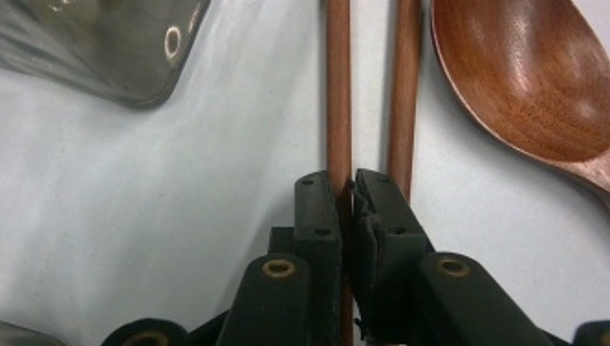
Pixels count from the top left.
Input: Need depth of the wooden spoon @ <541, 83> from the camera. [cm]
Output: 11.0
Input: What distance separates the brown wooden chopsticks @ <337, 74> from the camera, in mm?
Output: 116
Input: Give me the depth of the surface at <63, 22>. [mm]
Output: 77
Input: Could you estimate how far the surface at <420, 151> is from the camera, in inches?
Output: 4.6
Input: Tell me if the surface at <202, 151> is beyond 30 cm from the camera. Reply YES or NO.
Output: NO
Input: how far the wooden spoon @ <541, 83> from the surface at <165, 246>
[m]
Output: 0.113
